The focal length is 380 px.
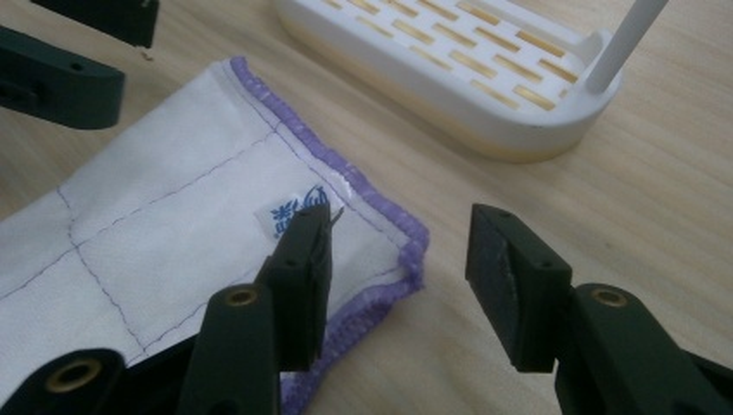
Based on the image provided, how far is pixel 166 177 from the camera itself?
14.2cm

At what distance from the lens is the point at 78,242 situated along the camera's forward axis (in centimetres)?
14.3

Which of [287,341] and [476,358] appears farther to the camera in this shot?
[476,358]

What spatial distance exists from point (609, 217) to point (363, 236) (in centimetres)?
9.6

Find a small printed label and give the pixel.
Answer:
(282, 215)

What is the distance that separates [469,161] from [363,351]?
0.084m

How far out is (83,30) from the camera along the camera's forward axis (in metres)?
0.201

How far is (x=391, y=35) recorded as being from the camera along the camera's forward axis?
0.168 m

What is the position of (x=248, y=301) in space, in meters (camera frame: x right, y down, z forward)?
(-0.020, 0.016, 0.065)

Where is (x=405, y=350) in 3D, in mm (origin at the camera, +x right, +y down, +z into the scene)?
(13, 48, 125)

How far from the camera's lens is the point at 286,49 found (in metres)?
0.186

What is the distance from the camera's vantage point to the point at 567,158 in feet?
0.494

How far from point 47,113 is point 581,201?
0.607ft

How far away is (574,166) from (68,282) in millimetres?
198

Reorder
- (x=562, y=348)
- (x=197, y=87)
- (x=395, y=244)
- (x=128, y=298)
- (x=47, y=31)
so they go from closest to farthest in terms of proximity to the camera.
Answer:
(x=562, y=348) → (x=395, y=244) → (x=128, y=298) → (x=197, y=87) → (x=47, y=31)

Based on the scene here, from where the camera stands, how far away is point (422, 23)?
6.68 inches

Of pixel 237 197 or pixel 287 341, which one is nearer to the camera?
pixel 287 341

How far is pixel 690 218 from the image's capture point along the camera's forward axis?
13.7cm
